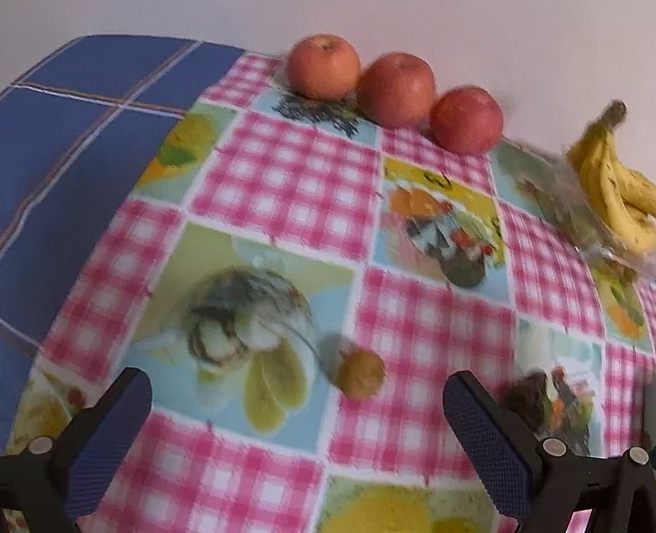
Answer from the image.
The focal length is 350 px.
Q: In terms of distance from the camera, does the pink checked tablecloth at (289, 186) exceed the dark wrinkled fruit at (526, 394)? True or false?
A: true
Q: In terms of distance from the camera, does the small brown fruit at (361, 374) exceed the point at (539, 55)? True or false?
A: false
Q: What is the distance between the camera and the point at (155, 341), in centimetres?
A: 17 centimetres
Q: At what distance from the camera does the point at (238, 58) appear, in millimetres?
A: 340 millimetres
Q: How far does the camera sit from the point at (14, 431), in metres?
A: 0.12 metres
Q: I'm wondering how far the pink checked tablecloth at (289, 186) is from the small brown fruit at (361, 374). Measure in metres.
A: 0.14 metres
